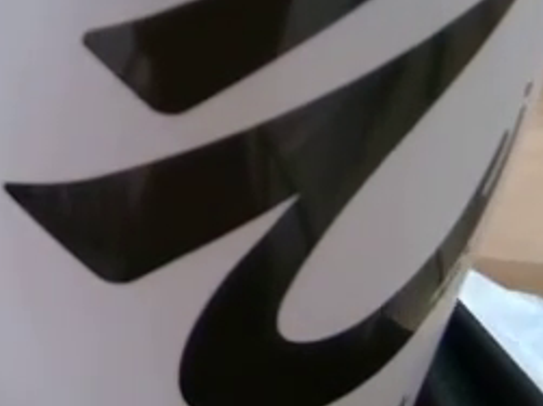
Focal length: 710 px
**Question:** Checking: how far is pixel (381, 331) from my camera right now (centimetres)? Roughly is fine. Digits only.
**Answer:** 7

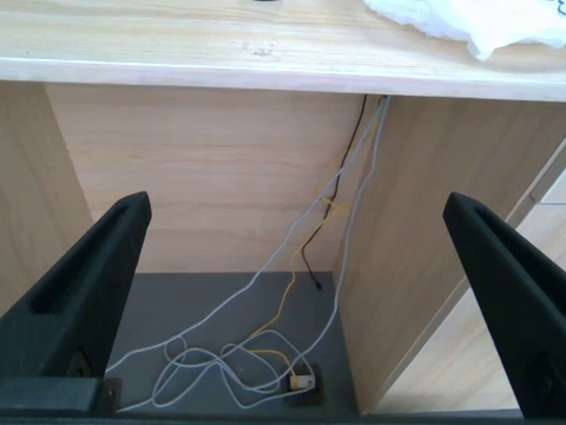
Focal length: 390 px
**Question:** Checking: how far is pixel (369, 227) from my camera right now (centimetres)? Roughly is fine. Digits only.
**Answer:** 98

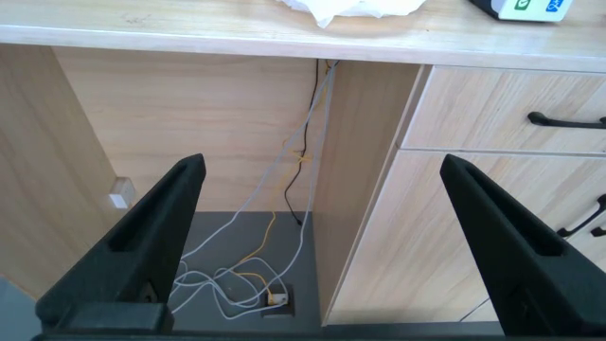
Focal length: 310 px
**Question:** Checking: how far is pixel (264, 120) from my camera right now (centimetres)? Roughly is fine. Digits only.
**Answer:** 100

